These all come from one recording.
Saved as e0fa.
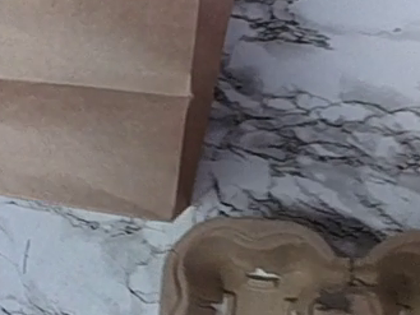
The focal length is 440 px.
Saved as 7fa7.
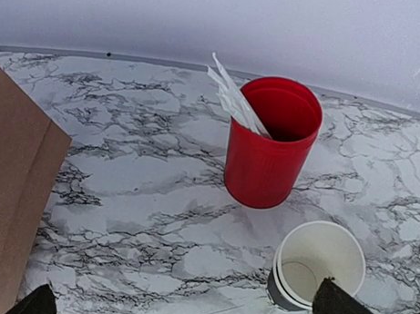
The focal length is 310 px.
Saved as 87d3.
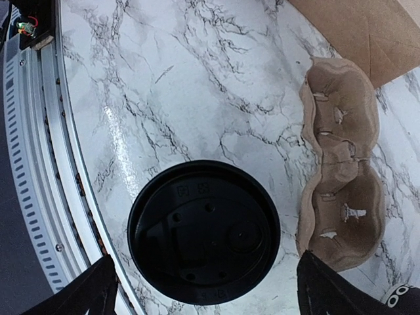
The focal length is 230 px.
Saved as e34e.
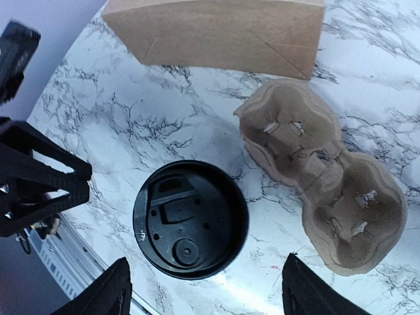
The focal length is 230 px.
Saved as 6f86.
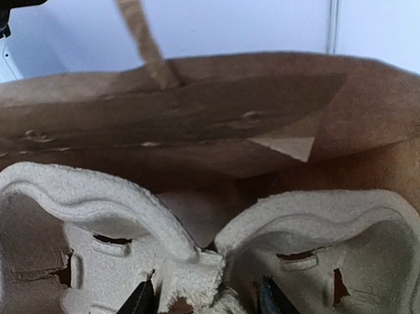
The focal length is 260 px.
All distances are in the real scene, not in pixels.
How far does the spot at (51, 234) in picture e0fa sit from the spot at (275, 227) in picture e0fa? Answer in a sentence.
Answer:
The Euclidean distance from the spot at (275, 227) in picture e0fa to the spot at (51, 234) in picture e0fa measures 7 inches.
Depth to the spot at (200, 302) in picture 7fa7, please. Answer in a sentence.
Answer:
Relative to the camera, the spot at (200, 302) in picture 7fa7 sits at a depth of 14 inches.
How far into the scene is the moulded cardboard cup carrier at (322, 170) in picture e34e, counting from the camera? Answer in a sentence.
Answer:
Relative to the camera, the moulded cardboard cup carrier at (322, 170) in picture e34e sits at a depth of 8 inches.
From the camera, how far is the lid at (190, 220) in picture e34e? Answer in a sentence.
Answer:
The lid at (190, 220) in picture e34e appears at a camera distance of 6 inches.
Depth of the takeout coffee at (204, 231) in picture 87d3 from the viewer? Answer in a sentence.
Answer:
Seen from the camera, the takeout coffee at (204, 231) in picture 87d3 lies at a depth of 4 inches.
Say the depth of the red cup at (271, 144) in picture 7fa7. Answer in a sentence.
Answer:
The red cup at (271, 144) in picture 7fa7 appears at a camera distance of 13 inches.
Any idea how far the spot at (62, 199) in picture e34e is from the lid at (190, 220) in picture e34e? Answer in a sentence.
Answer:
The spot at (62, 199) in picture e34e and the lid at (190, 220) in picture e34e sit about 4 inches from each other.
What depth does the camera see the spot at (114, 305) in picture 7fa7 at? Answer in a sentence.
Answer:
The spot at (114, 305) in picture 7fa7 appears at a camera distance of 14 inches.
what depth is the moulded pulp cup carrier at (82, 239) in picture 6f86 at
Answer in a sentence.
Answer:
The depth of the moulded pulp cup carrier at (82, 239) in picture 6f86 is 4 inches.
